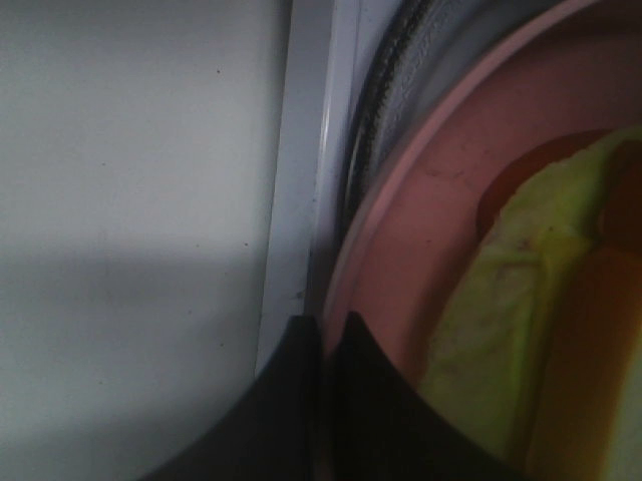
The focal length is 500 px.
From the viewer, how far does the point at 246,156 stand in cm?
17.9

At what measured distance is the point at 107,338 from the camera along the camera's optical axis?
6.35 inches

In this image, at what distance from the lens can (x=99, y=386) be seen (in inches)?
6.35

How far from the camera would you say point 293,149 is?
0.495 ft

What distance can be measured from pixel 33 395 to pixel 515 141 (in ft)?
0.515

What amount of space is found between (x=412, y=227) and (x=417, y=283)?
15 mm

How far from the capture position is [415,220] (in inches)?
5.07

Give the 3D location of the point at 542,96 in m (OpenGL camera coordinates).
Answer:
(0.057, 0.032, -0.131)

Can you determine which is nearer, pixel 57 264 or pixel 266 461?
pixel 266 461

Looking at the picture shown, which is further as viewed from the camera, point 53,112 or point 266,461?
point 53,112

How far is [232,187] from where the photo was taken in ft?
0.584

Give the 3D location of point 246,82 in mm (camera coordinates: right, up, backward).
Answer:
(-26, 48, -174)

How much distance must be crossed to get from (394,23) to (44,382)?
147 millimetres

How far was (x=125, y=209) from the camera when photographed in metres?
0.162

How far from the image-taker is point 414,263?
131mm

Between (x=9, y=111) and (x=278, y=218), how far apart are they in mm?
83

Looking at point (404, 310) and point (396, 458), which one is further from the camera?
point (404, 310)
